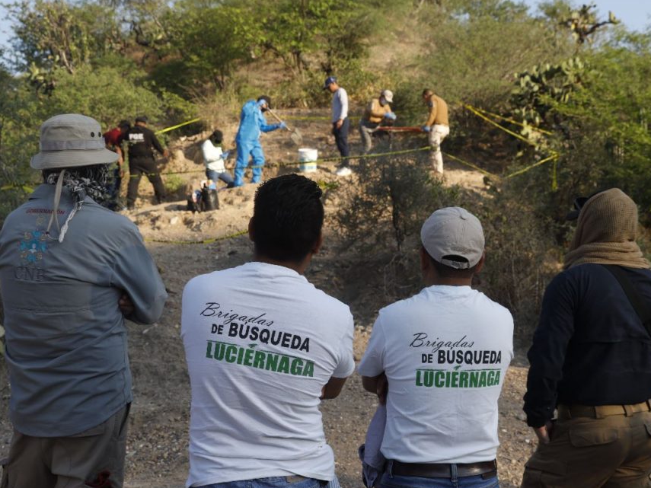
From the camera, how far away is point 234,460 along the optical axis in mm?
1964

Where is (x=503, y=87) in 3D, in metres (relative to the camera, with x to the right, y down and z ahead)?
(3.44, -3.02, 13.88)

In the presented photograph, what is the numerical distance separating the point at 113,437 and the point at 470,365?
131 cm

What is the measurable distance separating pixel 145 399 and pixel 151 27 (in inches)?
788

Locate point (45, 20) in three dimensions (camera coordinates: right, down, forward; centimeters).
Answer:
(-824, -658, 2121)

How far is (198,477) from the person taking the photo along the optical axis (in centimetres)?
198

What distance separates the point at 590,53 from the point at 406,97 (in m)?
3.71

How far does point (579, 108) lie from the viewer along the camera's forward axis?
10.9 m

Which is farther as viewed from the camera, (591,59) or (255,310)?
(591,59)

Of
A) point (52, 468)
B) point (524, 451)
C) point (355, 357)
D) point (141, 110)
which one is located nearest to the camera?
point (52, 468)

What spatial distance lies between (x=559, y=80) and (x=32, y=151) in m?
8.82

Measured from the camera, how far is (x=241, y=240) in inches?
374

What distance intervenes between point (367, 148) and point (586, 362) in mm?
9855

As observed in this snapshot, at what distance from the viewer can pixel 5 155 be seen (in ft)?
27.6

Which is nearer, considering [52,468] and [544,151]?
[52,468]

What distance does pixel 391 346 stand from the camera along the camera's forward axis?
2.23 metres

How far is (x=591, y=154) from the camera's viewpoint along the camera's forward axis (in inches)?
386

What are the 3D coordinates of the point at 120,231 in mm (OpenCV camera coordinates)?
(-734, -44, 2585)

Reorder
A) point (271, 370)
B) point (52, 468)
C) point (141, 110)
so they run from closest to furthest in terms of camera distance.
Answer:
1. point (271, 370)
2. point (52, 468)
3. point (141, 110)

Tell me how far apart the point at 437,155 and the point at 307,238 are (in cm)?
1017

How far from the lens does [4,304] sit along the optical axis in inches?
102

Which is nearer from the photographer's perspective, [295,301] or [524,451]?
[295,301]

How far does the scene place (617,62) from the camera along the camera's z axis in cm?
1160
